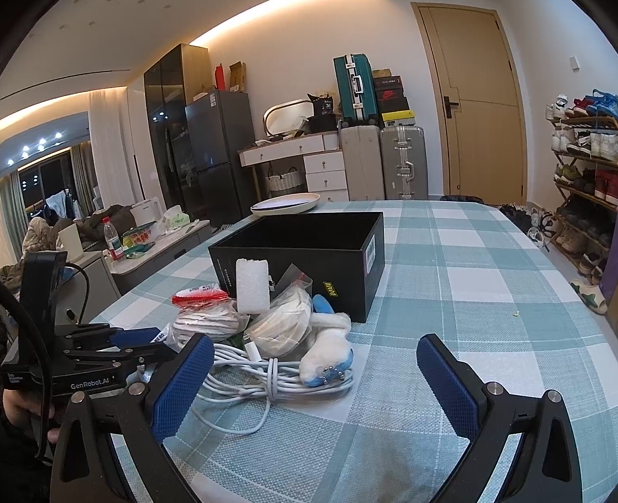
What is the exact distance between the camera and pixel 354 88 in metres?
1.62

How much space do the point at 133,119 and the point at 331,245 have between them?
12.193 ft

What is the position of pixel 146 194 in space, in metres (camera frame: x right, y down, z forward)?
(-2.296, -0.836, 2.874)

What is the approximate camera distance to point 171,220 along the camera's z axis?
119.6cm

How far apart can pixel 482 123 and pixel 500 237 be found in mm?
2169

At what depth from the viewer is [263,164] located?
7.904ft

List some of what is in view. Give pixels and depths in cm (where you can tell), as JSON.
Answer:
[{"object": "white-and-blue plush toy", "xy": [328, 351], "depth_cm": 14.4}, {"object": "shoe rack", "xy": [585, 158]}]

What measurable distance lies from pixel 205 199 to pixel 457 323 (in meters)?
2.72

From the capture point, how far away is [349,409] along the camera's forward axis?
14.0cm

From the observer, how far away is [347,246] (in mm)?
327

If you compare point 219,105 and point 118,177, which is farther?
point 118,177

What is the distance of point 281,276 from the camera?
0.795 feet

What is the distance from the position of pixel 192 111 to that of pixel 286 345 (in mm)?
2773

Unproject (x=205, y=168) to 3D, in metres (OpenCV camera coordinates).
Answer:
(-1.083, -0.881, 2.336)

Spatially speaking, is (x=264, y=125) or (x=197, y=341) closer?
(x=197, y=341)

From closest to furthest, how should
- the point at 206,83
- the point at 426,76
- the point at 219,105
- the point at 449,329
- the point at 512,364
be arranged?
the point at 512,364, the point at 449,329, the point at 426,76, the point at 219,105, the point at 206,83

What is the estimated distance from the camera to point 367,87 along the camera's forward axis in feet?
5.25

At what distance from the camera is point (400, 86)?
1.58 m
